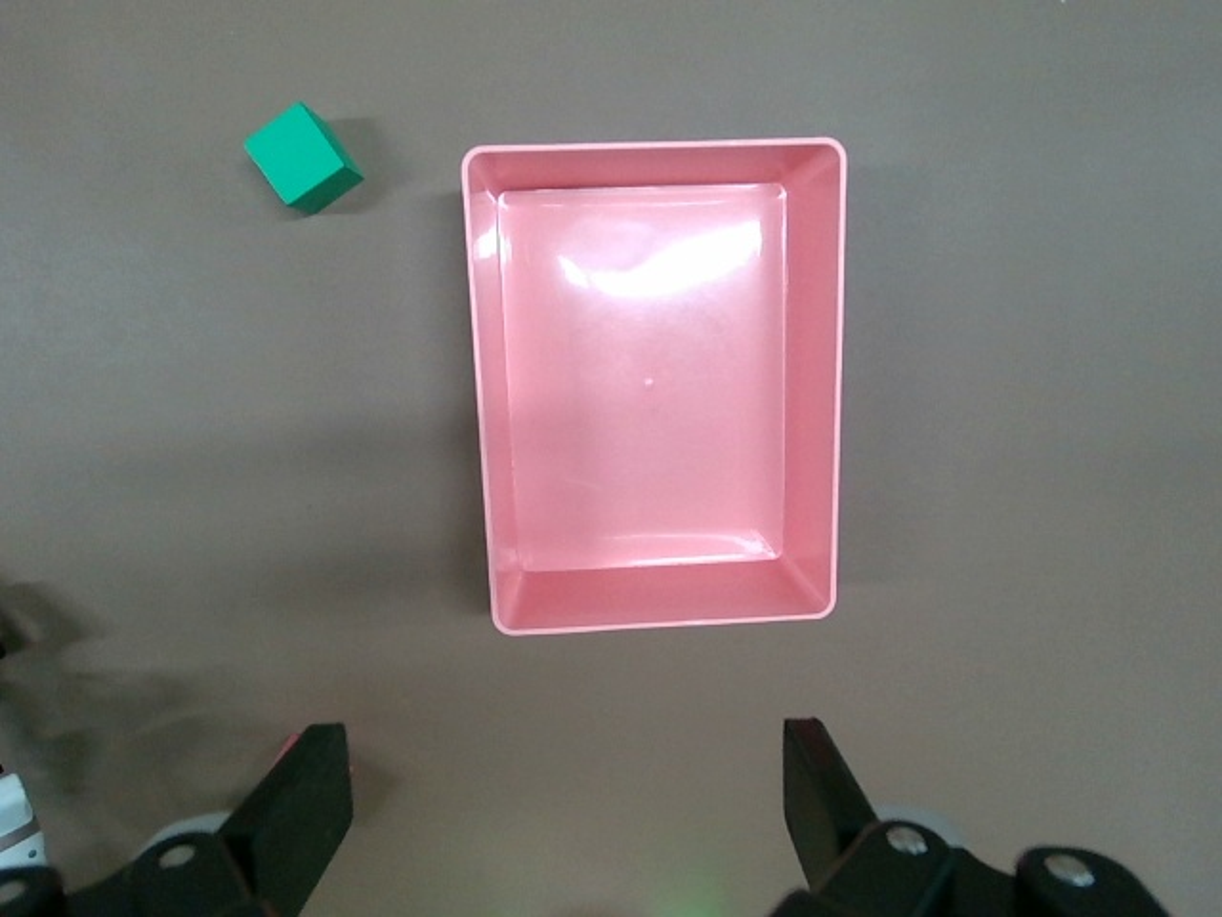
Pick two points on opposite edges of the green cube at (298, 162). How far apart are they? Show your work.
Actual size ~ 5.2 cm
Edges: (271, 183), (335, 137)
Apparent size = sqrt((335 - 271)**2 + (183 - 137)**2) = 79 px
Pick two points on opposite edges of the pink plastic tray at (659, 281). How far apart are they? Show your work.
Actual size ~ 32.3 cm
Edges: (653, 143), (670, 622)
Apparent size = sqrt((670 - 653)**2 + (622 - 143)**2) = 479 px
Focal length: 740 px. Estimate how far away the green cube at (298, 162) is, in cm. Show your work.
Depth = focal length * actual size / apparent size = 740 * 5.2 / 79 = 48.7 cm
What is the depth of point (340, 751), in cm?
14.6
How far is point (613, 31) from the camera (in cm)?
52.7
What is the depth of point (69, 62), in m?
0.515
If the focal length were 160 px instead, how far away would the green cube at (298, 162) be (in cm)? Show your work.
Depth = focal length * actual size / apparent size = 160 * 5.2 / 79 = 10.5 cm
